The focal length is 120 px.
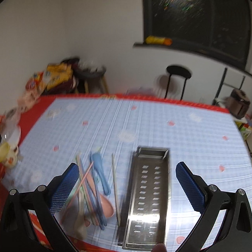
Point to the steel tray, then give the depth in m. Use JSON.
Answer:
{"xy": [149, 195], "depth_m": 0.277}

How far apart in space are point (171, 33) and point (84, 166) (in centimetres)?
136.7

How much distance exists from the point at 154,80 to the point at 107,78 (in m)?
0.54

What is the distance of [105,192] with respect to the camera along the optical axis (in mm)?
280

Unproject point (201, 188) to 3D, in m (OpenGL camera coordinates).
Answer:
(0.053, -0.043, -0.062)

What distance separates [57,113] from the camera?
552mm

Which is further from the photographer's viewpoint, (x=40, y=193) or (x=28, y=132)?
(x=28, y=132)

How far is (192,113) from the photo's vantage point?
0.50 m

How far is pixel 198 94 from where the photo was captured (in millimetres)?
1238

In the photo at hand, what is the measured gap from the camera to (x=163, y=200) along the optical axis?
10.32 inches

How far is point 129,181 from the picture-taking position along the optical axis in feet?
1.02

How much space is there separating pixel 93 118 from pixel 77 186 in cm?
29.9

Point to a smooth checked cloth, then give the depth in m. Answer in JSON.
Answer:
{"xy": [146, 124], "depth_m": 0.467}

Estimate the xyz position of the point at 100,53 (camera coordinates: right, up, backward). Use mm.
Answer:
(-276, 790, -1100)

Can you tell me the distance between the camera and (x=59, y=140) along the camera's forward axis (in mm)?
429

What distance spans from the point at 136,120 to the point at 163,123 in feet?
0.37

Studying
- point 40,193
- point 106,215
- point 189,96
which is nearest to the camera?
point 40,193

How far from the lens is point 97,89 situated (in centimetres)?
142.2

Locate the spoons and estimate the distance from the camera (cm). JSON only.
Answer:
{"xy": [103, 181], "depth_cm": 30.8}

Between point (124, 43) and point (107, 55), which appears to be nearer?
point (124, 43)
